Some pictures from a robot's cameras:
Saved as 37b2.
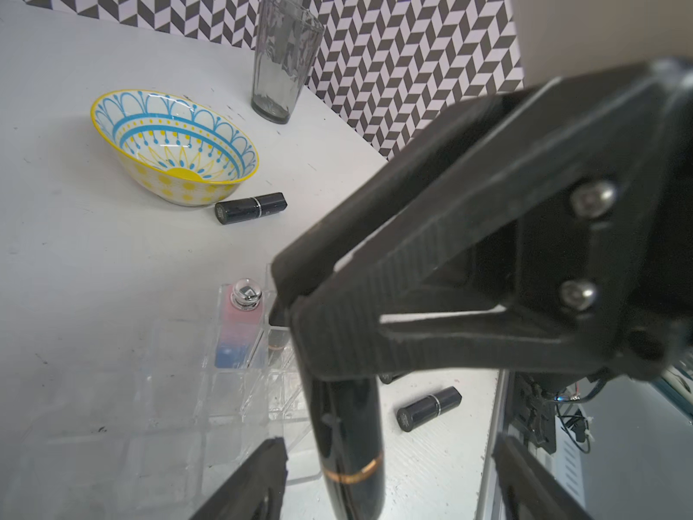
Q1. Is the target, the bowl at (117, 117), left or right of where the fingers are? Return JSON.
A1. {"estimate": "left"}

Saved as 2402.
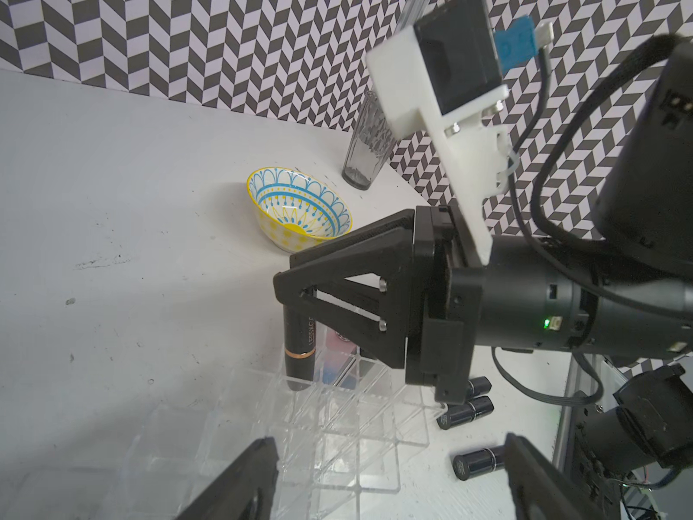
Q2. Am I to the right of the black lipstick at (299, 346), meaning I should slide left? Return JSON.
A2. {"estimate": true}

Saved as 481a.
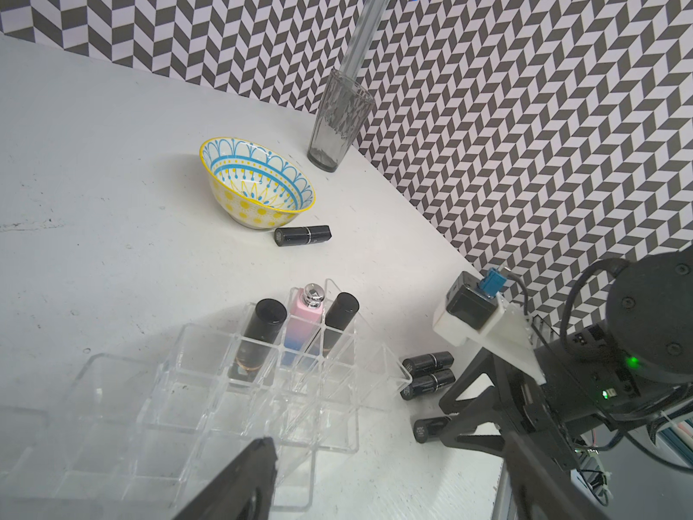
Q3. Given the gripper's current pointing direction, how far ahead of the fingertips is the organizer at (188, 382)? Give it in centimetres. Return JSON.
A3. {"estimate_cm": 9.2}

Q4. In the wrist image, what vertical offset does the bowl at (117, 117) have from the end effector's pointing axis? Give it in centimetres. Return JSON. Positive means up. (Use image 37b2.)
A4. {"up_cm": 9.1}

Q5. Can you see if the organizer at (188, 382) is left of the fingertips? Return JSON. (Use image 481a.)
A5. {"estimate": true}

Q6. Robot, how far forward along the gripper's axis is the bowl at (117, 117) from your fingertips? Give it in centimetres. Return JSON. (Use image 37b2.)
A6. {"estimate_cm": 21.6}

